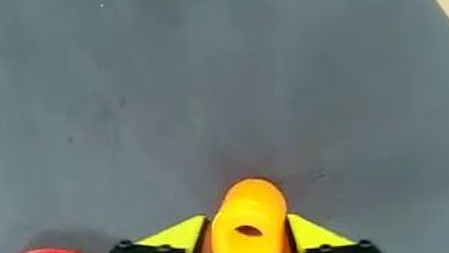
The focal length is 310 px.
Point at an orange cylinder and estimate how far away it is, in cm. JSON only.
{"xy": [249, 223], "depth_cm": 10.2}
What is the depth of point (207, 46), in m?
0.16
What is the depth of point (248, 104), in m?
0.16
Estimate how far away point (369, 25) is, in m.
0.16
